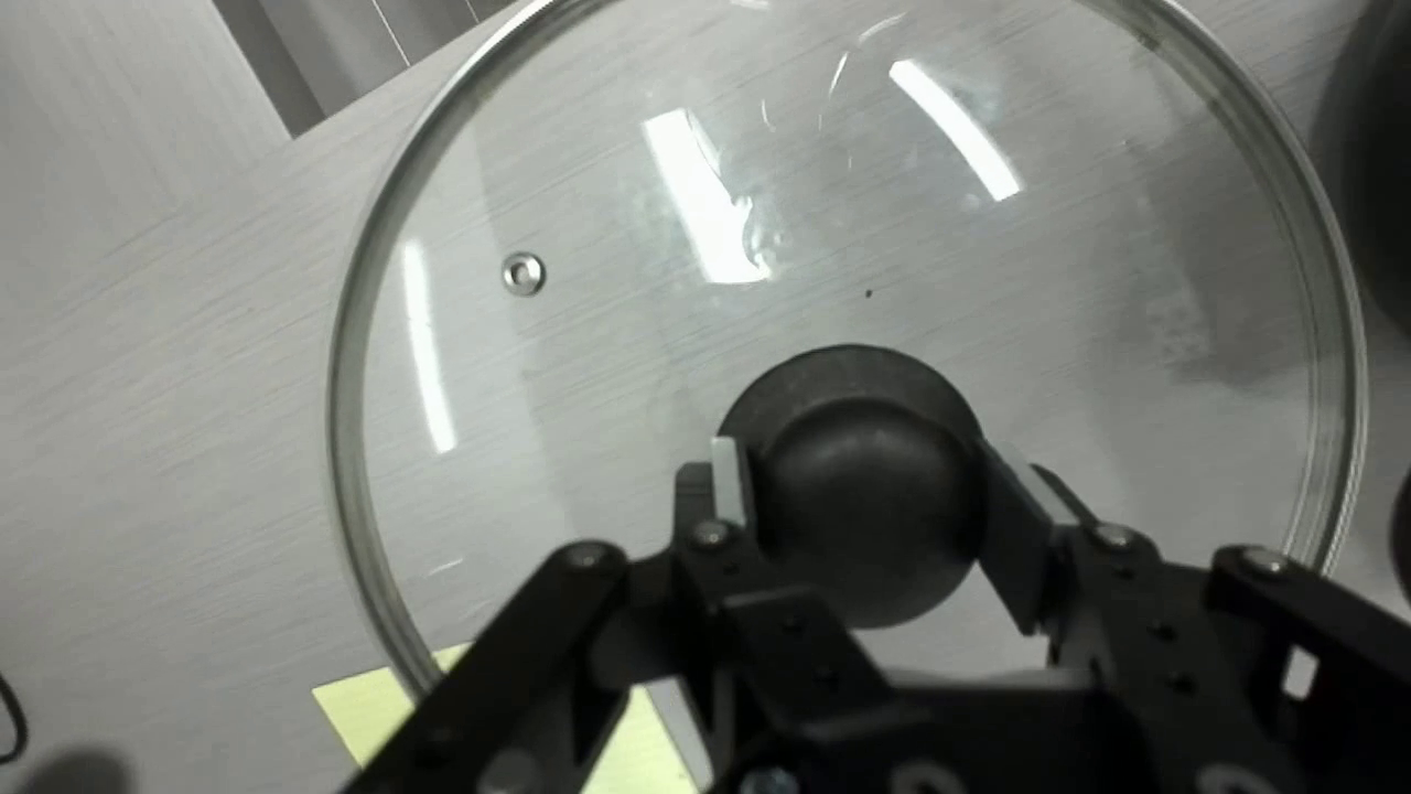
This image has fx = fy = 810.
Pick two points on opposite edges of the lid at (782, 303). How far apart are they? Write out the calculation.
Actual size ≈ 23.8 cm
Edge pixels: (332, 367), (1335, 226)
Apparent size = sqrt((1335 - 332)^2 + (367 - 226)^2) = 1013 px
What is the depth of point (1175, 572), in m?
0.124
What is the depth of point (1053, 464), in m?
0.392
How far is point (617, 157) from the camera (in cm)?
37.3
